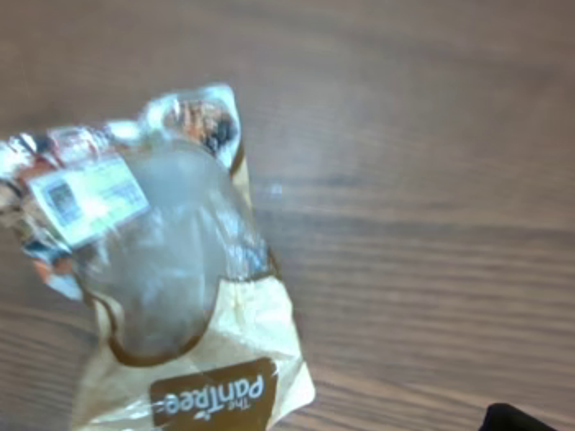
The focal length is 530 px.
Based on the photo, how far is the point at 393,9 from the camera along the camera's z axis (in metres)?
0.350

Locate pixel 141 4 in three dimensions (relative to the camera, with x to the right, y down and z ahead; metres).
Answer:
(-0.089, -0.129, 0.321)

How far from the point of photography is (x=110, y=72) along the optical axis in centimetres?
31.7

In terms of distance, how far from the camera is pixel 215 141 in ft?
1.007

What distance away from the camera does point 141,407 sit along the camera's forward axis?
26.6 centimetres

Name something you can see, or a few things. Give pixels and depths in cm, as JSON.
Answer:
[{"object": "white label", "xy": [86, 190], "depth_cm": 26.4}, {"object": "snack bag", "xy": [148, 297], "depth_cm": 28.3}]

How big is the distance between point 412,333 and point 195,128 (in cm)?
18.8

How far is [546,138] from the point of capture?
0.367m

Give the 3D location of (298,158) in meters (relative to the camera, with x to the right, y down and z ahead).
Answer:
(0.006, -0.035, 0.338)

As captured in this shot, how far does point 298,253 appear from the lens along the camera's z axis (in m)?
0.337

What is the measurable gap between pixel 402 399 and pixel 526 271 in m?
0.117

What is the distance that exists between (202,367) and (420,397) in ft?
0.509

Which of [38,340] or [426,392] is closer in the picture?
[38,340]

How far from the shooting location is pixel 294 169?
0.337 metres

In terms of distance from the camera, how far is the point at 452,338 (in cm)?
35.4

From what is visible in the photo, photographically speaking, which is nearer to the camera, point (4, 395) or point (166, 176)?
point (166, 176)

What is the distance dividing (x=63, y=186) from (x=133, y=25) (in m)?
0.118

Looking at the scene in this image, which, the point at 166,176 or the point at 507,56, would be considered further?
the point at 507,56
